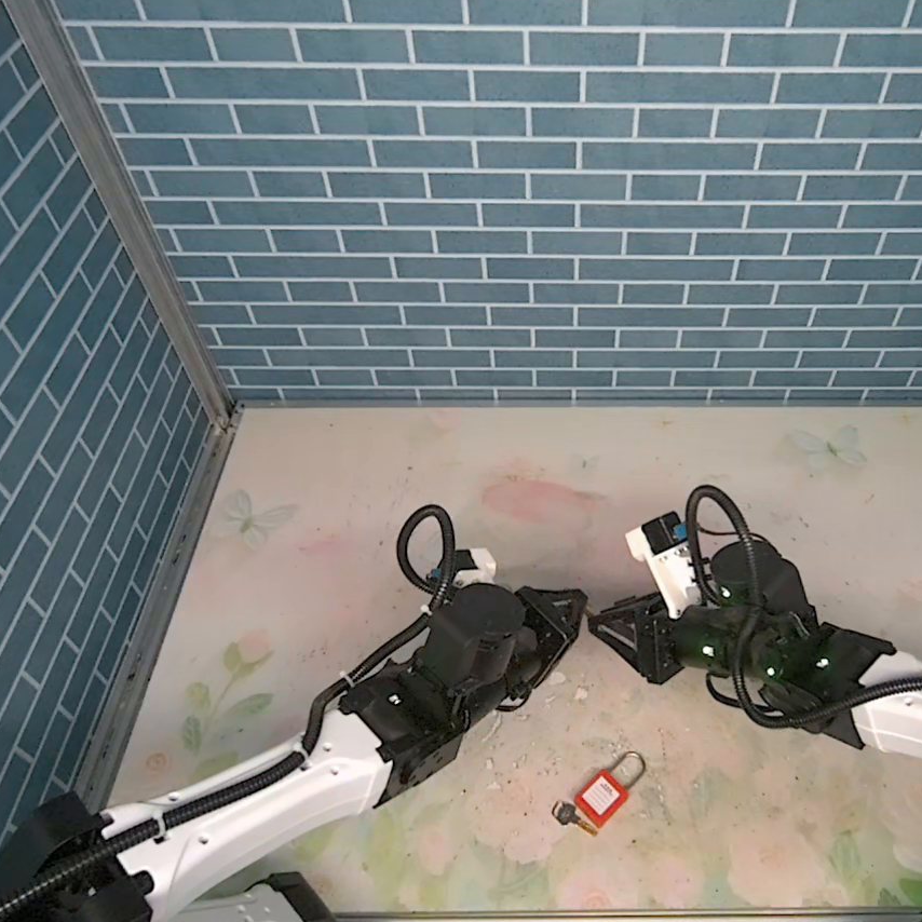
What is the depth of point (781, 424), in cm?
123.4
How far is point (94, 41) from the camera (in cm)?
85.5
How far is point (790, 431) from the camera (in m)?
1.22
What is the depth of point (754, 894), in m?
0.80
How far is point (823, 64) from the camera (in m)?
0.88
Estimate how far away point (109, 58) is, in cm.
87.0
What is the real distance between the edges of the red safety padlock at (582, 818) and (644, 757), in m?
0.09
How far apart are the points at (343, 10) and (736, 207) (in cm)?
50.5
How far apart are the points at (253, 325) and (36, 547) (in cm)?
44.5
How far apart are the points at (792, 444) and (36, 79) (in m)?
1.04
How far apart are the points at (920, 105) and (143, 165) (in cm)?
92.6
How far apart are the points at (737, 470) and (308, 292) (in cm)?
66.2
